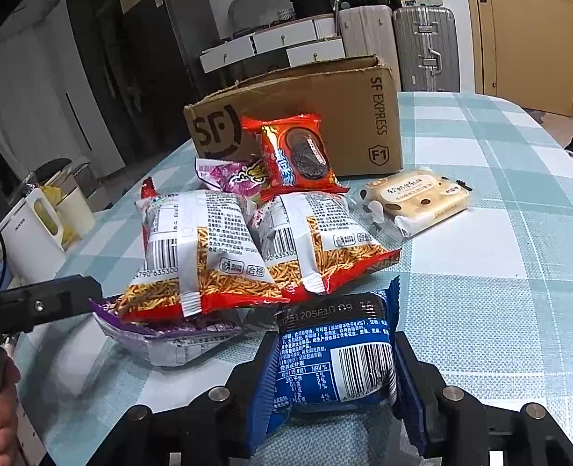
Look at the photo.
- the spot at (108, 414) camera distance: 15.3 centimetres
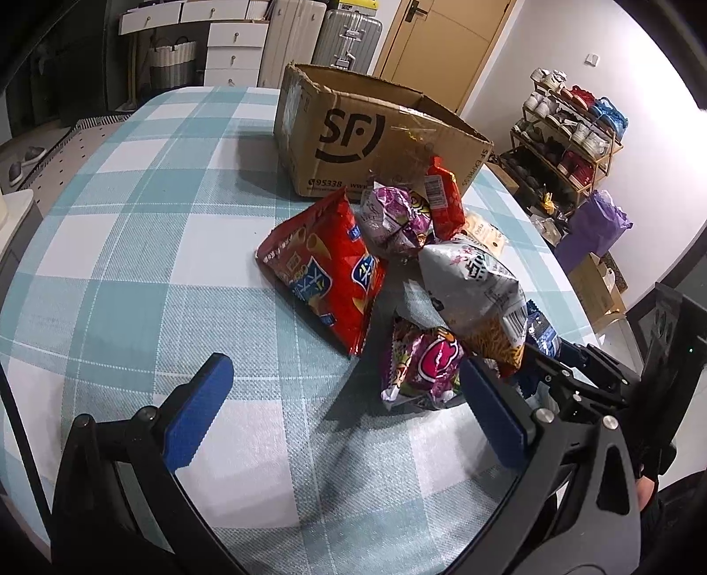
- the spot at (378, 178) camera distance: 28.4 centimetres
